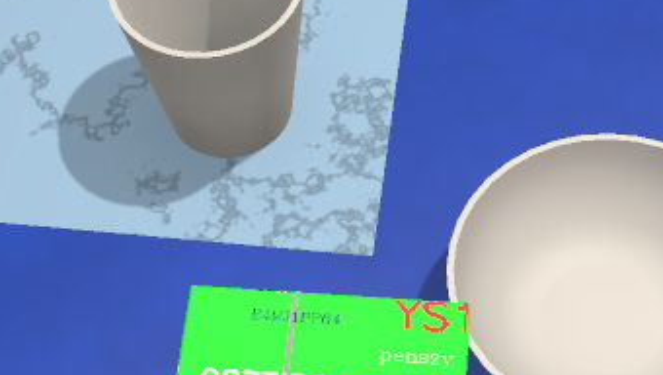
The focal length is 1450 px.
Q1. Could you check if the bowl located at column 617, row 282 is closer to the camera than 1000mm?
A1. Yes.

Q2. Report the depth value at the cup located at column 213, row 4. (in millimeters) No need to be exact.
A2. Roughly 715mm from the viewpoint.

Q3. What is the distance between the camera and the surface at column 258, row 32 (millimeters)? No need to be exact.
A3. 724mm from the camera.

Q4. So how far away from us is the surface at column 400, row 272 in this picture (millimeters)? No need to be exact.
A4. 675mm or so.

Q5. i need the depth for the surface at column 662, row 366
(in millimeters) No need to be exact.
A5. 638mm or so.

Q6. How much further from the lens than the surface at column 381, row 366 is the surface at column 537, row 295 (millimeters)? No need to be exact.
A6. Estimated 205mm.

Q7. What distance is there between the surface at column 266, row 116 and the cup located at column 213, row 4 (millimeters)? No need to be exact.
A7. About 66mm.

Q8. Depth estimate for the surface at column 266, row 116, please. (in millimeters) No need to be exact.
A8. Close to 690mm.

